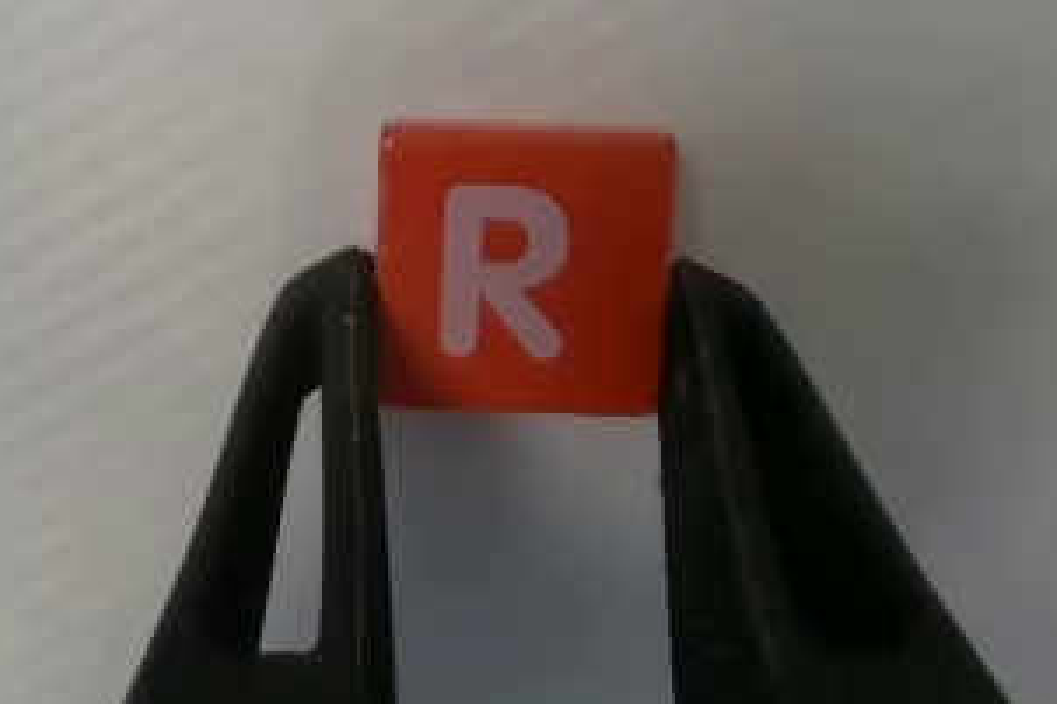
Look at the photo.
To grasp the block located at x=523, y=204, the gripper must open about 2.9 centimetres.
